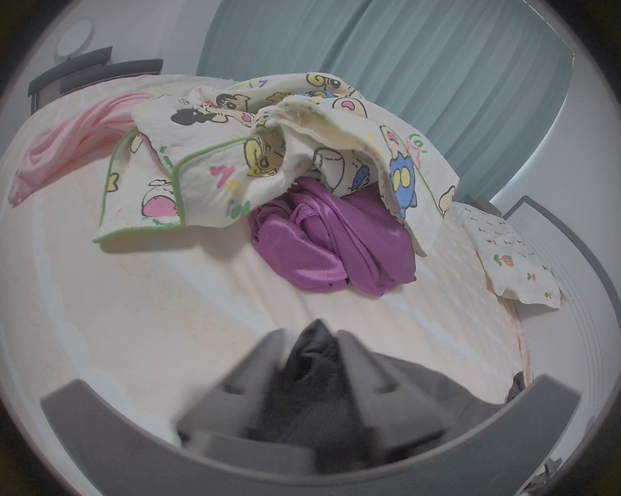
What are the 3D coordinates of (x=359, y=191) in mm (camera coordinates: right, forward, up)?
(31, 100, 36)

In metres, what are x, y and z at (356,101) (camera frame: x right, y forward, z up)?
(0.040, 0.111, 0.124)

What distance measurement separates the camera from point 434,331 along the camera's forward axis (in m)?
0.132

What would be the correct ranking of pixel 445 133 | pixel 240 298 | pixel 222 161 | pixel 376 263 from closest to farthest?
1. pixel 222 161
2. pixel 240 298
3. pixel 376 263
4. pixel 445 133

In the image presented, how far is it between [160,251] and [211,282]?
0.037 meters

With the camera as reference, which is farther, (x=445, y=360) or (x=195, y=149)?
(x=445, y=360)

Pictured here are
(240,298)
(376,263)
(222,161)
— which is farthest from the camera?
(376,263)

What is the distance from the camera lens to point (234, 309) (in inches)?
3.10

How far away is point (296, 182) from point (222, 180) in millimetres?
43

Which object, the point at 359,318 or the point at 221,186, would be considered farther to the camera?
the point at 359,318

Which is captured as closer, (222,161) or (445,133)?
(222,161)

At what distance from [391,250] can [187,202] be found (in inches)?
4.46

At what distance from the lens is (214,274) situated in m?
0.085

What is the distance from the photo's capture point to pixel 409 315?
13.1cm

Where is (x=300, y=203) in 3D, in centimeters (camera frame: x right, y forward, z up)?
(-0.6, 9.7, 2.6)

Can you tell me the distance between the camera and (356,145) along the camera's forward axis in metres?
0.067

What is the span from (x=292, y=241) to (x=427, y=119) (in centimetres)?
140.5

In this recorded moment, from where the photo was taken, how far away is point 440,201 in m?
0.113

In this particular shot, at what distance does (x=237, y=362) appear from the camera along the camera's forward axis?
63 mm

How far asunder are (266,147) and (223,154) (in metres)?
0.028

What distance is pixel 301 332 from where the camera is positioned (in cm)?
8.4

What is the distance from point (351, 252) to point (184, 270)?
96 mm

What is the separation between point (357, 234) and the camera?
0.095 m
